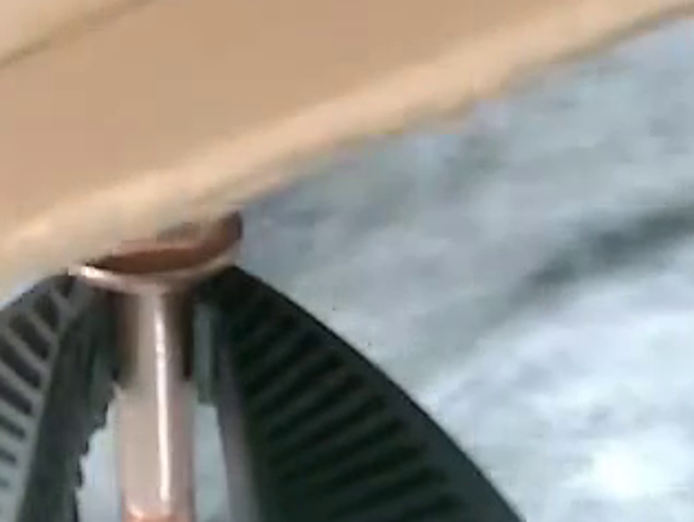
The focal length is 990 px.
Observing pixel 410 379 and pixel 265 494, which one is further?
pixel 410 379

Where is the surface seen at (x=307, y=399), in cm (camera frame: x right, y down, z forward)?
(-0.4, 1.4, 10.2)

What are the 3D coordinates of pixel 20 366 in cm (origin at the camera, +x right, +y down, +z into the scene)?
(-3.4, 1.1, 10.3)

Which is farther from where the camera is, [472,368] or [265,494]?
[472,368]

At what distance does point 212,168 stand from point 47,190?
0.01 metres

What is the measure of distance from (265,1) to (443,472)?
0.149 ft

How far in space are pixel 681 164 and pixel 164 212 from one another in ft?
0.23

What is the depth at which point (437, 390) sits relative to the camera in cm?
13.1

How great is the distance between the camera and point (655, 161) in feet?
0.39

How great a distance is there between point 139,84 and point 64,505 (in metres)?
0.04

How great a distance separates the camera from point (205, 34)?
87mm

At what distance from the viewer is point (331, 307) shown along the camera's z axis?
123 mm

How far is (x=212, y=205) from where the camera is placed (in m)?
0.07

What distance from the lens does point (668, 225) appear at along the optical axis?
0.401ft

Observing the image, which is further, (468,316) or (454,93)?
(468,316)

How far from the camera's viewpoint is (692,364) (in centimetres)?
13.3

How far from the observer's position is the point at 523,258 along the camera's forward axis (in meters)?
0.12

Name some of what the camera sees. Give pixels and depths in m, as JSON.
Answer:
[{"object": "cardboard box", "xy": [404, 38], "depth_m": 0.073}]
